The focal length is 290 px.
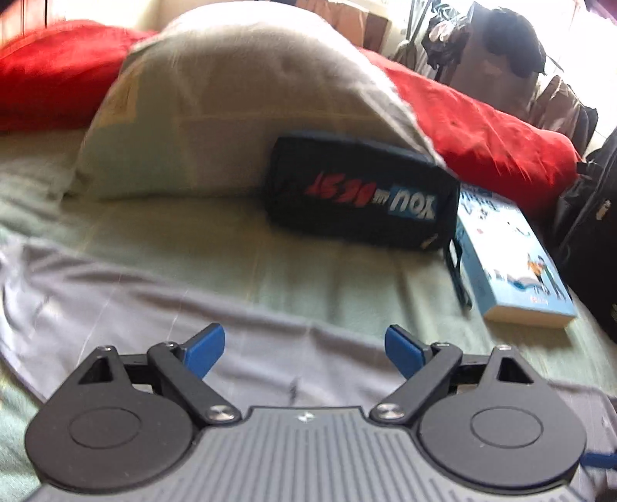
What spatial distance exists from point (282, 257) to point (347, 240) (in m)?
0.069

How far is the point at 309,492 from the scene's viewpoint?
0.035m

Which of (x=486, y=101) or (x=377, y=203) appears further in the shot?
(x=486, y=101)

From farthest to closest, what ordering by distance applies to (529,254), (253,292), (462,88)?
(462,88) > (529,254) > (253,292)

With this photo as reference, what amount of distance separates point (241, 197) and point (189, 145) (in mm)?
74

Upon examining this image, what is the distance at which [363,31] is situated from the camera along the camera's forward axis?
105.2cm

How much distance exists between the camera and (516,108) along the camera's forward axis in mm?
1139

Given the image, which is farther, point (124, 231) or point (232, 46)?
point (232, 46)

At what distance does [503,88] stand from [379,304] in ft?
5.488

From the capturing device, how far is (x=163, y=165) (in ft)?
0.798

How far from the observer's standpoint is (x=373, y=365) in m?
0.178

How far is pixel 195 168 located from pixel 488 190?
0.454m

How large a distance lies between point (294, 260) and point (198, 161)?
132 millimetres

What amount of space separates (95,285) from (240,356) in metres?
0.118

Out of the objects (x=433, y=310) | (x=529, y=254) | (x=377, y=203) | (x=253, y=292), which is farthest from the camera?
(x=529, y=254)

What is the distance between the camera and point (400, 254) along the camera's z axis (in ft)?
0.878

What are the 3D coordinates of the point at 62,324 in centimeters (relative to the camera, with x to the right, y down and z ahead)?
(-16.1, 4.2, 13.6)

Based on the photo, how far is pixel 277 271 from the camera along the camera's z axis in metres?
0.220

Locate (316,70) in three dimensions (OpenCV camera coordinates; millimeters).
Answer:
(12, -201, 257)

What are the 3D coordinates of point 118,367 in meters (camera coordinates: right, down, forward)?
(-0.059, 0.034, 0.073)

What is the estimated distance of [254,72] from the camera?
24.6cm

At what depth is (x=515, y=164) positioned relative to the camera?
0.417m
